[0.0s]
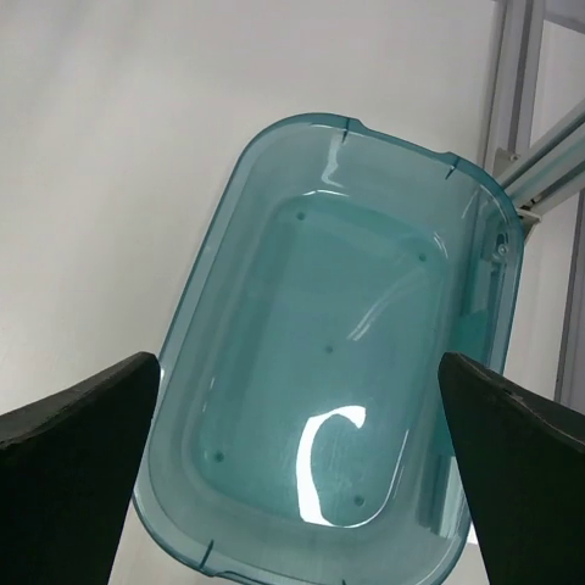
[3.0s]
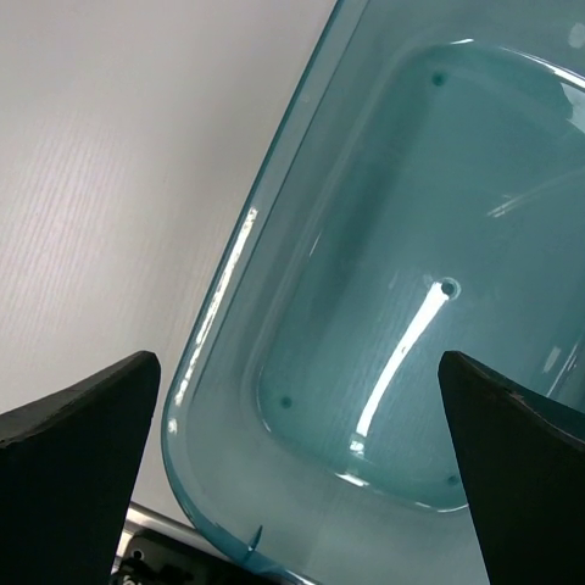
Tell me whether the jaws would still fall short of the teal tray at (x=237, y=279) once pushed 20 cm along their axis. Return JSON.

{"estimate": false}

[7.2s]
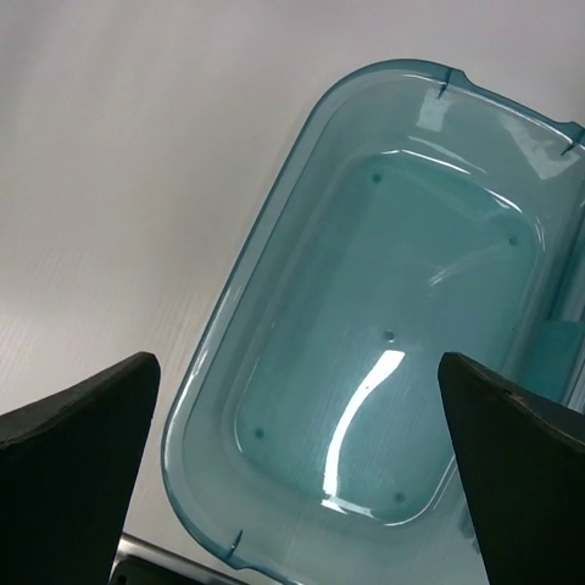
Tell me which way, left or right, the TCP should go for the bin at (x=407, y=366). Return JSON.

{"estimate": "right"}

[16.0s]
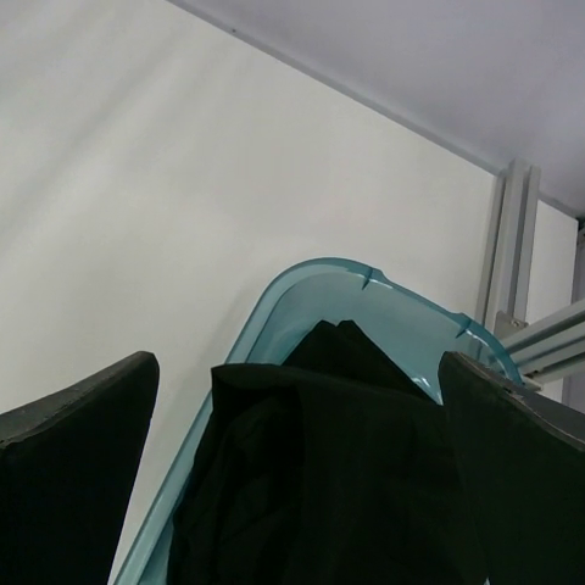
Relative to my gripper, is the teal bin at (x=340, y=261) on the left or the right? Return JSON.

{"estimate": "right"}

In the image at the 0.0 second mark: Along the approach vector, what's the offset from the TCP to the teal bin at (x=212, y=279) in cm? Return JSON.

{"estimate_cm": 17.6}

